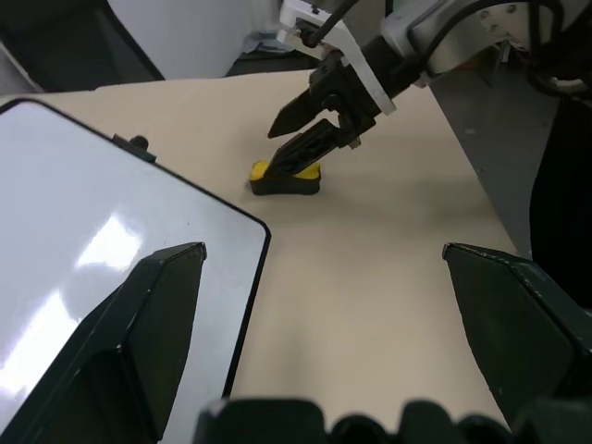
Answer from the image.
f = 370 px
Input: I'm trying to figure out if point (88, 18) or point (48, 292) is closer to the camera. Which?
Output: Depth-wise, of point (88, 18) and point (48, 292), the nearer is point (48, 292).
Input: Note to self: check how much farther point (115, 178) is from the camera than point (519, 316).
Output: With point (519, 316) set to zero depth, point (115, 178) sits at 18.0 cm.
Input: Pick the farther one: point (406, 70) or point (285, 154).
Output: Between point (406, 70) and point (285, 154), the one lying at greater depth is point (285, 154).
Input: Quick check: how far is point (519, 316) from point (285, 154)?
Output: A straight line from point (519, 316) to point (285, 154) would be 26.3 cm long.
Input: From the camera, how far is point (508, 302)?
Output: In camera coordinates, point (508, 302) has a depth of 7.4 cm.
